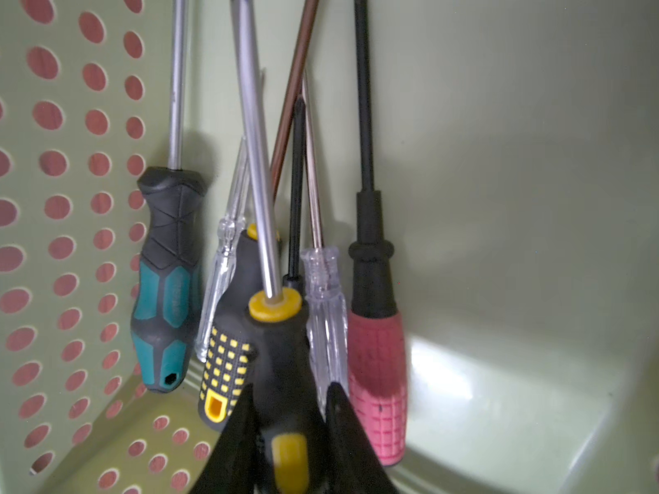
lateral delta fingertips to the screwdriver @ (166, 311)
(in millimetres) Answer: For the screwdriver @ (166, 311): 61 mm to the left.
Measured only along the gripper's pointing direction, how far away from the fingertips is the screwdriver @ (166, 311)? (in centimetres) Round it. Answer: It's 4 cm.
